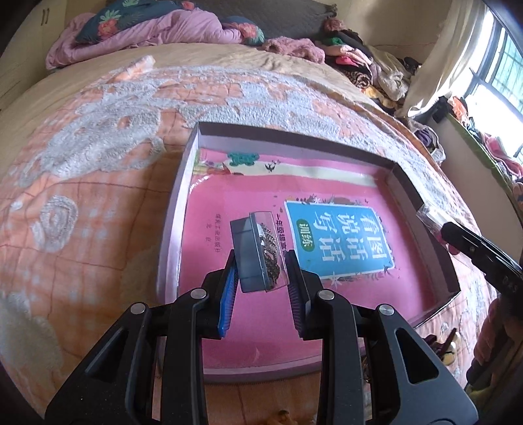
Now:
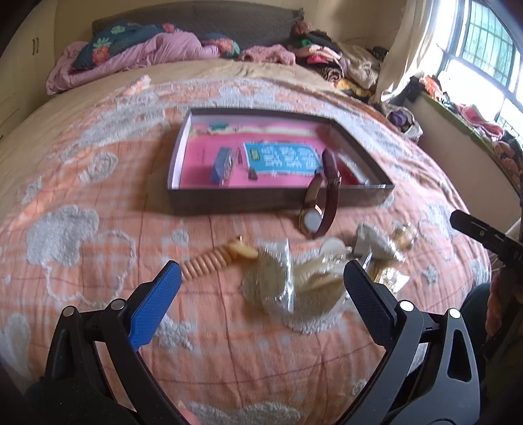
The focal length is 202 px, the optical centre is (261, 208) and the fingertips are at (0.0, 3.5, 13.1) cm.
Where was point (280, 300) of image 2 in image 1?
out of view
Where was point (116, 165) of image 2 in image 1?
[75, 225]
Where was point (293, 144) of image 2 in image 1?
[353, 205]
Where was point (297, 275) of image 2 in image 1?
out of view
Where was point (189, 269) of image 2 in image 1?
out of view
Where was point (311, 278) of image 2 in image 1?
out of view
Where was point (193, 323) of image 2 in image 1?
out of view
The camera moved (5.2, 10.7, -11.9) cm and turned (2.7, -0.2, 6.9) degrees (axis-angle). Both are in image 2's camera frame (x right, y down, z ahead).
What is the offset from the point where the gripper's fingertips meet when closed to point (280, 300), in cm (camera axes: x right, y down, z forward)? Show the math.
Same point in image 1: out of view, so can't triangulate
Estimated depth ≈ 15.1 cm
Right of the camera ≈ 1.6 cm
Down from the camera ≈ 7.5 cm
Offset = (right, down, depth) - fingertips = (1.6, 7.5, 15.1) - (0.0, 3.5, 13.1) = (1.6, 4.0, 2.0) cm
Is that point where the fingertips would close? no
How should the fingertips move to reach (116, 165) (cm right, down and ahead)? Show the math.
Same point in image 1: (75, 225)
Lens distortion: too large to triangulate
Estimated depth ≈ 24.4 cm
Right of the camera ≈ -22.0 cm
Down from the camera ≈ -6.5 cm
Offset = (right, down, depth) - fingertips = (-22.0, -6.5, 24.4) - (0.0, 3.5, 13.1) = (-22.0, -10.0, 11.3) cm
Is that point where the fingertips would close? no
